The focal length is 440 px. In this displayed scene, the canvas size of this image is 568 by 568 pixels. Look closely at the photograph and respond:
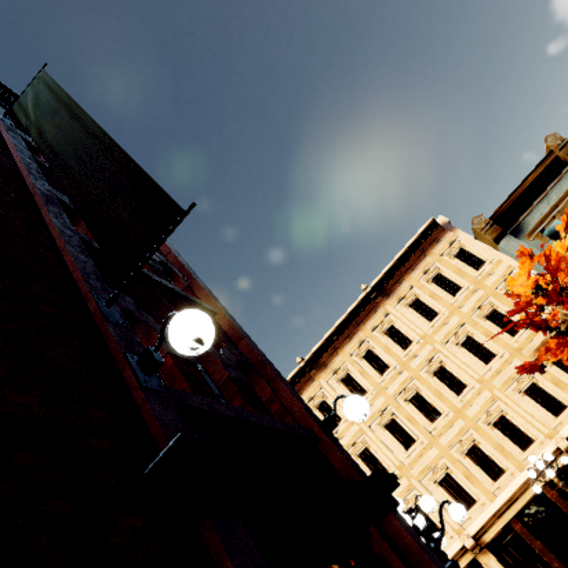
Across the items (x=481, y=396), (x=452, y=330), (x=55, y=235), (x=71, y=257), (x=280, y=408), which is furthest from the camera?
(x=452, y=330)

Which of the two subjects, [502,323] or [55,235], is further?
[502,323]

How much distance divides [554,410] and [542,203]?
8.96 metres

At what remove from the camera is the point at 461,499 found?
18.1m

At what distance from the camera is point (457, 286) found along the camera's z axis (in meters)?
21.3

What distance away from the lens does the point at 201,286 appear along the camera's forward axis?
7.16m

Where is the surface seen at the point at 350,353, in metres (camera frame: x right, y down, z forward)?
(3.28, 3.44, 22.42)

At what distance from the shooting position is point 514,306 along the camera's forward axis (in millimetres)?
18080

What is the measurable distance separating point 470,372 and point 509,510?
17.0 feet

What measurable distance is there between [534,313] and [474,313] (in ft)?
10.1

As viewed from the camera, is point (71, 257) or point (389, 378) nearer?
point (71, 257)

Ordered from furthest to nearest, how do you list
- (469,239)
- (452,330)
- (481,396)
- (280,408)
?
(469,239) > (452,330) > (481,396) > (280,408)

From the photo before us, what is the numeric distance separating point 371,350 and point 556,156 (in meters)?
12.1

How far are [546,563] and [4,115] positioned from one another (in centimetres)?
2050

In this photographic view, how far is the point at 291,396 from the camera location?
5.60 meters

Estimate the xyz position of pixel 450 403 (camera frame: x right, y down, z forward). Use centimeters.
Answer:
(700, 503, 1938)

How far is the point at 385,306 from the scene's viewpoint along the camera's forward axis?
22.5m

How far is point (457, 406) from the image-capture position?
1938 cm

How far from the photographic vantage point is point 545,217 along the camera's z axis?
19.9 meters

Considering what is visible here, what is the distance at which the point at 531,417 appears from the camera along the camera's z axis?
17.8 m

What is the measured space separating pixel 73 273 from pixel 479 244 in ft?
69.2

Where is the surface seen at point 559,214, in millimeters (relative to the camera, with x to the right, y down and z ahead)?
(11838, -3055, 19779)
